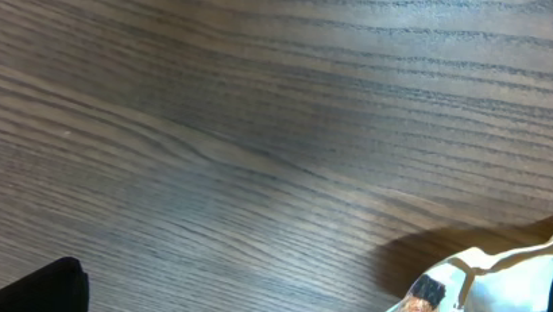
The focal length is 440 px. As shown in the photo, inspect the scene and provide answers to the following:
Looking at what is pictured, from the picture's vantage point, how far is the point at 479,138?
214 mm

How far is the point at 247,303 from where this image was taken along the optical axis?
26.0 cm

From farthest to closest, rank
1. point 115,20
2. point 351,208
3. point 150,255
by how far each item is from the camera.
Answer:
point 150,255 > point 351,208 > point 115,20

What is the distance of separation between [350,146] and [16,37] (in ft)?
0.557

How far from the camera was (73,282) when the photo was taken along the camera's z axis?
94mm

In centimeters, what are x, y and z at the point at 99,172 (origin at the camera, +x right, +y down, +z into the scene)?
(-9.2, 0.8, 23.8)

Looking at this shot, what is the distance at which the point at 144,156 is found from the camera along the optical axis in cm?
23.2

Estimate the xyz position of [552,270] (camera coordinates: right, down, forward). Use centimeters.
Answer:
(14.2, 5.9, 21.7)

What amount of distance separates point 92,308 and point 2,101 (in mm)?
126

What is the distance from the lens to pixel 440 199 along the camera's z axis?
22.7 cm

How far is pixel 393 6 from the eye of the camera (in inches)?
7.71

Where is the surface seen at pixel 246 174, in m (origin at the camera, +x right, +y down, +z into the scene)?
(-0.015, 0.010, 0.231)

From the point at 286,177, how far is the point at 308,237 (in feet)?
0.120

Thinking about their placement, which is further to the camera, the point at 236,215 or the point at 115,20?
the point at 236,215

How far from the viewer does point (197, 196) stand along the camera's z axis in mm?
238

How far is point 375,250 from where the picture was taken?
24.1 centimetres

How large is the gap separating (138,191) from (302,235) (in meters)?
0.091

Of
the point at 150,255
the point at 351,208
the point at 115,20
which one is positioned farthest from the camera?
the point at 150,255

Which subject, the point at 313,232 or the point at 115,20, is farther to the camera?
the point at 313,232

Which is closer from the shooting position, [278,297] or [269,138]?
[269,138]

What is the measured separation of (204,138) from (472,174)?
140mm

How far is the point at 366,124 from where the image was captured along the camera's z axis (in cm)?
21.7

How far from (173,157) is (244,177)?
0.038m
